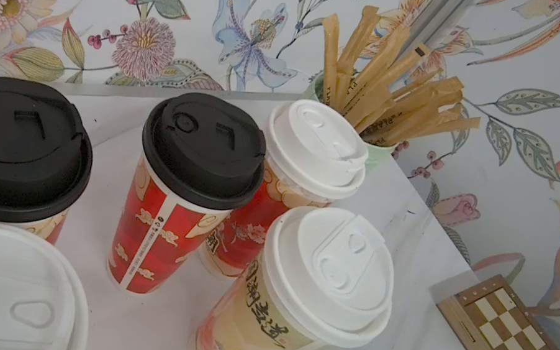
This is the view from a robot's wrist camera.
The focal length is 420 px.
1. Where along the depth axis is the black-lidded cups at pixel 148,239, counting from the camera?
29.7 centimetres
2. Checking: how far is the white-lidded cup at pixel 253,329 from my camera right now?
28.1 centimetres
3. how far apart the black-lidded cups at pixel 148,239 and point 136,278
6.3 centimetres
